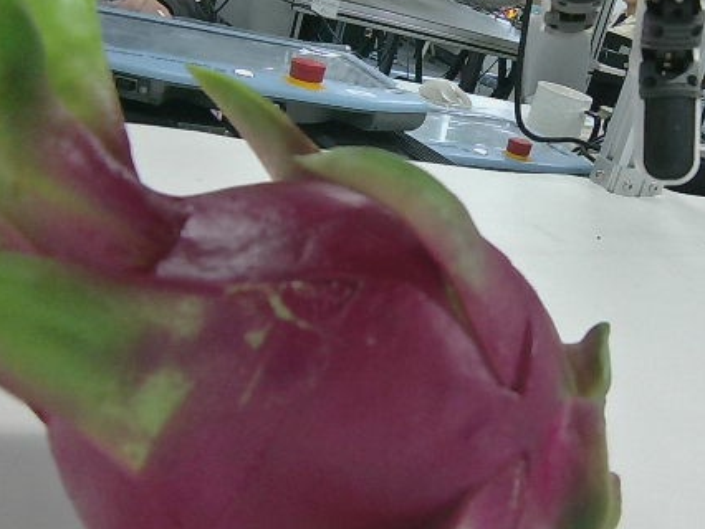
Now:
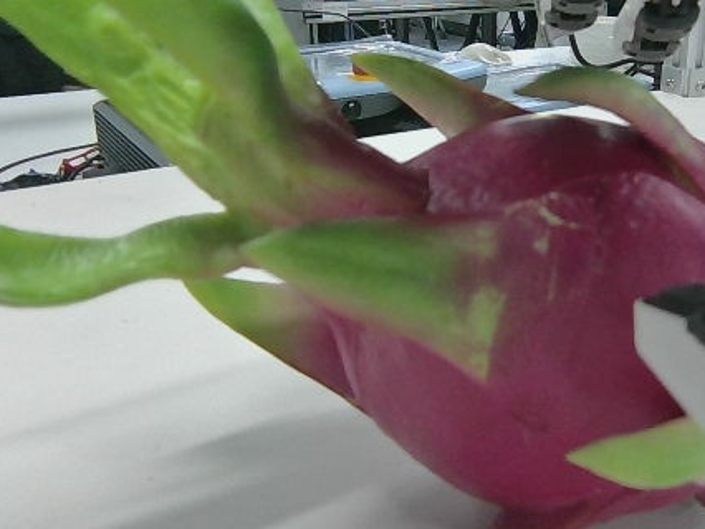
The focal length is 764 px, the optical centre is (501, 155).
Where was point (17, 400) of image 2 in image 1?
out of view
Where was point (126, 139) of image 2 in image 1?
hidden
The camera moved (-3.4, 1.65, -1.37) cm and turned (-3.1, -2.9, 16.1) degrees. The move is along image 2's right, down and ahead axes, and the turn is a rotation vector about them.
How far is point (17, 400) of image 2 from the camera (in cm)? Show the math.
Match in image 1: out of view, so can't triangulate
Estimated depth ≈ 24.0 cm
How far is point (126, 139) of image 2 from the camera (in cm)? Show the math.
Match in image 1: hidden, so can't triangulate
Estimated depth ≈ 61.9 cm
